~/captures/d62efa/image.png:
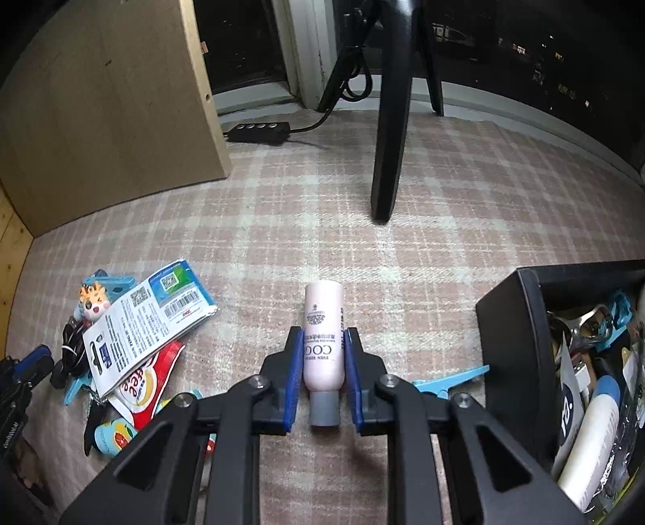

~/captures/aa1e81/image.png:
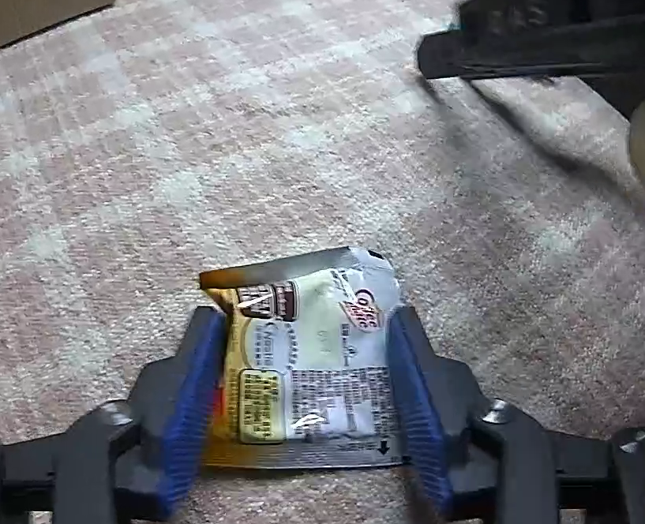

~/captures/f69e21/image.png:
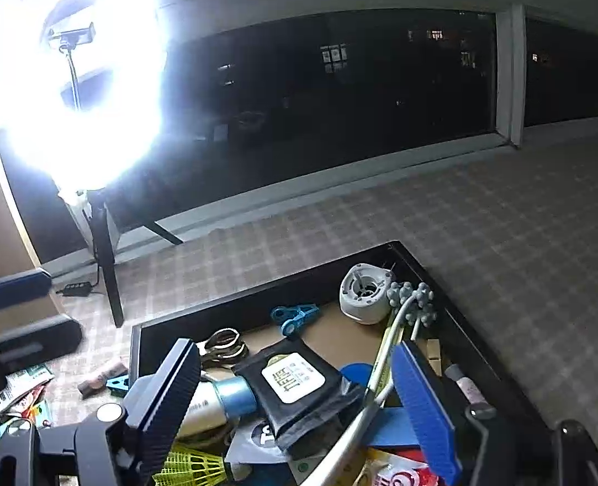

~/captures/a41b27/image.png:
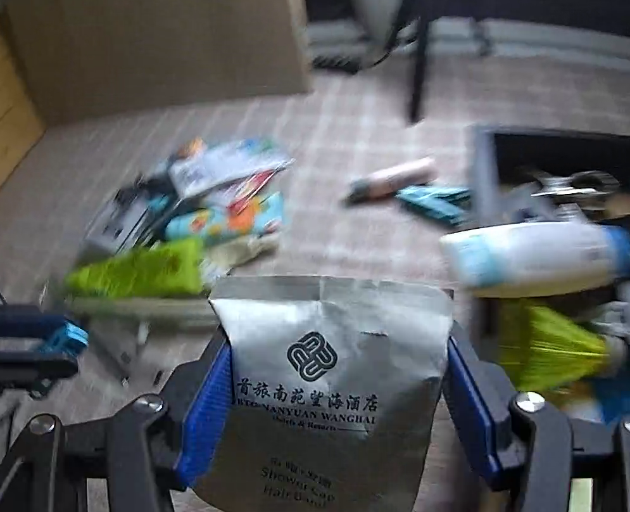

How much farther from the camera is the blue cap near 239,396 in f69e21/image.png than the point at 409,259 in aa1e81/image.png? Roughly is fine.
117mm
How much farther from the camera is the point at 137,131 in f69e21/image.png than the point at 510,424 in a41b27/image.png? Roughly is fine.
332mm
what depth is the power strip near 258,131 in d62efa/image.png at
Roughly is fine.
Around 208mm
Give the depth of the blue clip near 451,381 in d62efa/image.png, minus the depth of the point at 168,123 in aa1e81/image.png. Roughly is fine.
-60mm
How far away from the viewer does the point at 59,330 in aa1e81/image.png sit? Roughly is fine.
Around 120mm
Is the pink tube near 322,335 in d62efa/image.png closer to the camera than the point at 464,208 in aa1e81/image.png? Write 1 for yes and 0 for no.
1
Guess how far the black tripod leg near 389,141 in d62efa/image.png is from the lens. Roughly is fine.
Around 129mm
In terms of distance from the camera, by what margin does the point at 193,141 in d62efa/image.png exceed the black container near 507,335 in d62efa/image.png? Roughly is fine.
Around 77mm
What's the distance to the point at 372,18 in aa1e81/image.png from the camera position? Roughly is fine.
Around 209mm
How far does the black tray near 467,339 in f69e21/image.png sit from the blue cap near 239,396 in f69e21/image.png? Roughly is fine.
Around 202mm
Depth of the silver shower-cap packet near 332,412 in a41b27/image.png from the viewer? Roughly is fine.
Around 104mm
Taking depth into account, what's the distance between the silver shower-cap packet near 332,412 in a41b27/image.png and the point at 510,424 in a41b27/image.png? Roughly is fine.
Around 50mm
